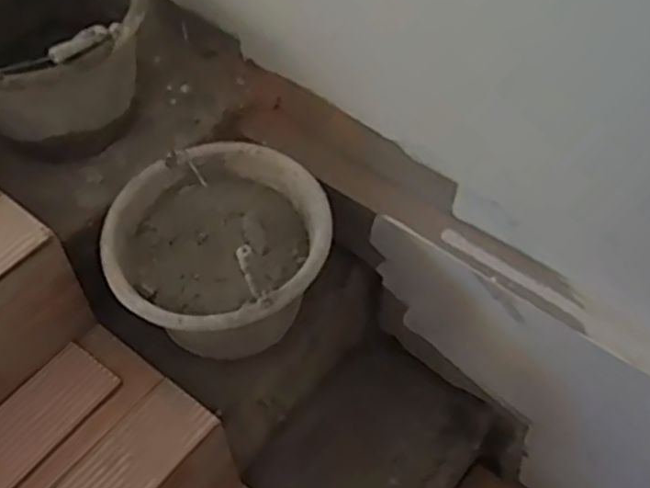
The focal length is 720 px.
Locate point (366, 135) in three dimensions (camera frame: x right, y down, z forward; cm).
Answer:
(5.9, -15.3, 101.3)

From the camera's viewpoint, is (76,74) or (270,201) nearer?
(76,74)

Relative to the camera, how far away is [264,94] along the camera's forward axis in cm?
110.5

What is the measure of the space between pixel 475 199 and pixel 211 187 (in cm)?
36.4

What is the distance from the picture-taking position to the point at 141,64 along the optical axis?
1156 mm

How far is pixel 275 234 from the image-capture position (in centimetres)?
98.4

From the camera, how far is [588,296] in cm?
92.2

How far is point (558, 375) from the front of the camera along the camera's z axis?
1.00m

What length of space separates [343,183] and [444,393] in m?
0.40

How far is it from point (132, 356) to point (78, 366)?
0.07 metres

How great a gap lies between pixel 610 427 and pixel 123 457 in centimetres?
66.2

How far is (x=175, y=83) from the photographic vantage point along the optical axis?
115.4cm

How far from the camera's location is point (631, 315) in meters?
0.90

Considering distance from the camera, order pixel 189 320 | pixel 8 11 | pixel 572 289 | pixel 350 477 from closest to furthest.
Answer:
pixel 189 320 < pixel 572 289 < pixel 8 11 < pixel 350 477

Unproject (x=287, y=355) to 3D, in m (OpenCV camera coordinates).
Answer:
(-0.054, 0.162, 1.051)

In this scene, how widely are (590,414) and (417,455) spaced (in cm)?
28.5

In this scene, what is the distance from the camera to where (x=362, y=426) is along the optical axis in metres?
1.18

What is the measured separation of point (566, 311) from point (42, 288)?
664 mm

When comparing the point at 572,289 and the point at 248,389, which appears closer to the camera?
the point at 572,289

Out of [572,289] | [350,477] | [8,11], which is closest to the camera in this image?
[572,289]

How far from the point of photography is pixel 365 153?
3.377 feet

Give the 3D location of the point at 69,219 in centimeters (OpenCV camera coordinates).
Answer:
(-33.6, -3.3, 94.2)

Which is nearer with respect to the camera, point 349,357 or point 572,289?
point 572,289
